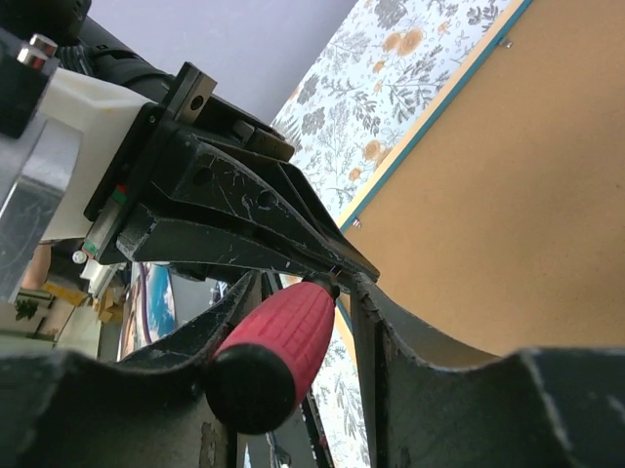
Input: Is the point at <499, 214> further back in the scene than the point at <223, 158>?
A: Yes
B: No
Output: A
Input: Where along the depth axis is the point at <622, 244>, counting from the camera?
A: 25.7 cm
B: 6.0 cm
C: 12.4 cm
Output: A
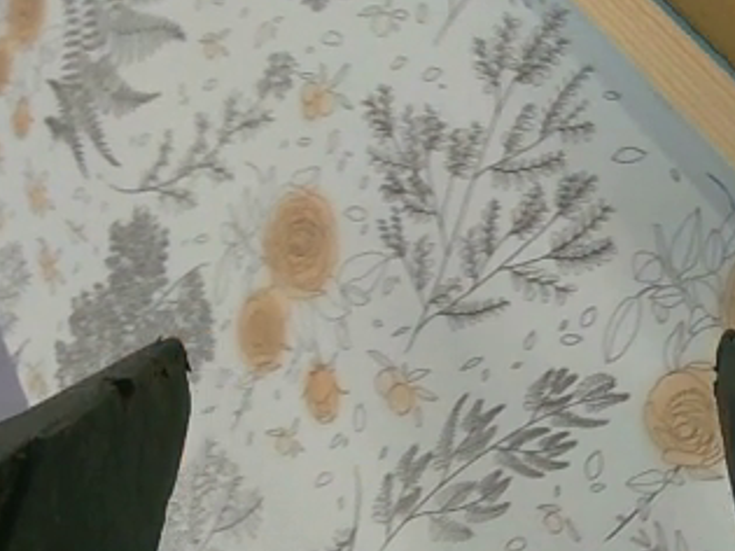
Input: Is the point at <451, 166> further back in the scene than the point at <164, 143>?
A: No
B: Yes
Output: A
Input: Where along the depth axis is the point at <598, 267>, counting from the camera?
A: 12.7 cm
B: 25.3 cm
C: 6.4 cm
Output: B
